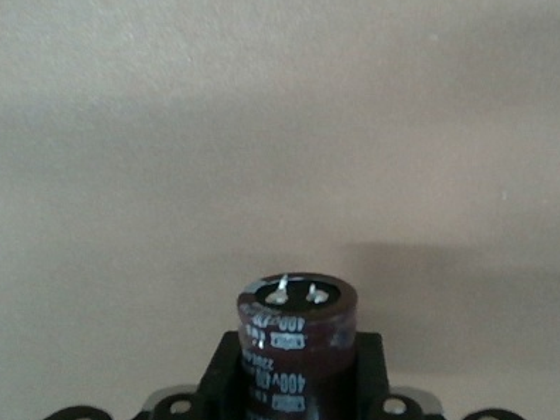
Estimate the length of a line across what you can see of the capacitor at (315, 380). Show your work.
True size: about 2.5 cm
Opposite edges: (248, 380), (355, 380)
Size in pixels = 355 - 248 = 107 px
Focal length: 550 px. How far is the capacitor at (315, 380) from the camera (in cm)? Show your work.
Depth = focal length * true size / size in pixels = 550 * 2.5 / 107 = 12.9 cm
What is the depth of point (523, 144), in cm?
16.4
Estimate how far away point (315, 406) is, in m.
0.12
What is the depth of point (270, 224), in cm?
18.4
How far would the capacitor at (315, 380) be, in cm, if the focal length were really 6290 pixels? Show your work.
Depth = focal length * true size / size in pixels = 6290 * 2.5 / 107 = 147.0 cm
